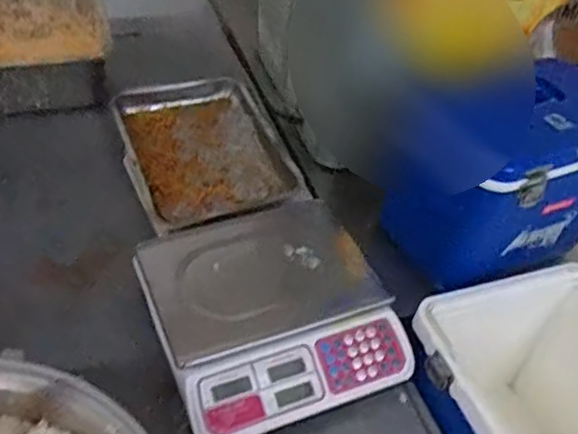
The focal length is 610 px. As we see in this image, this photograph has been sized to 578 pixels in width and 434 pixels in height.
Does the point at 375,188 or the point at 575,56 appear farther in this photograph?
the point at 575,56

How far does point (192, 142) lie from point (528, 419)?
826 mm

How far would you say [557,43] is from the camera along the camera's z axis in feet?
6.194

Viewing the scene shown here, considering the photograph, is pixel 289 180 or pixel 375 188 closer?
pixel 375 188

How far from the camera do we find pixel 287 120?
1.274m

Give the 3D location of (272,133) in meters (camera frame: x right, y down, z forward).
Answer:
(-0.035, -0.171, 1.245)

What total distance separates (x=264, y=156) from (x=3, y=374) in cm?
68.1

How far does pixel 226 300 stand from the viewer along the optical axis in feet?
2.927

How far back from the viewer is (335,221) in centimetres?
106.0

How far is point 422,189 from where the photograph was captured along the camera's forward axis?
3.317ft

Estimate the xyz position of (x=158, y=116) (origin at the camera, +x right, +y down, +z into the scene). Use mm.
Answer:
(-271, -208, 1247)

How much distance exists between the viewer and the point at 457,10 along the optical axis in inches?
37.67

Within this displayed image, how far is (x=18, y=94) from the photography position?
1225 mm

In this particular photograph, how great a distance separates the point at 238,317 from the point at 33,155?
773 mm

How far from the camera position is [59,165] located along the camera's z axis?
1.463 metres

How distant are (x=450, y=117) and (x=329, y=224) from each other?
26.4 cm

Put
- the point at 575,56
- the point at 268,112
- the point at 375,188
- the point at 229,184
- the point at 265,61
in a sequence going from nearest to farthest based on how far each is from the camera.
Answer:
the point at 375,188, the point at 229,184, the point at 268,112, the point at 265,61, the point at 575,56

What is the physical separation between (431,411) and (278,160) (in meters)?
0.558

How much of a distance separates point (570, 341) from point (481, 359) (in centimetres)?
17.3

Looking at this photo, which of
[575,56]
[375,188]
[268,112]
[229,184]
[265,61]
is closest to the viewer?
[375,188]

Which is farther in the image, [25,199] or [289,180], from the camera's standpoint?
[25,199]

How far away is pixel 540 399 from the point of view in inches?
44.06

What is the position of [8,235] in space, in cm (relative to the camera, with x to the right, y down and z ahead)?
(-67.6, 4.5, 142.1)
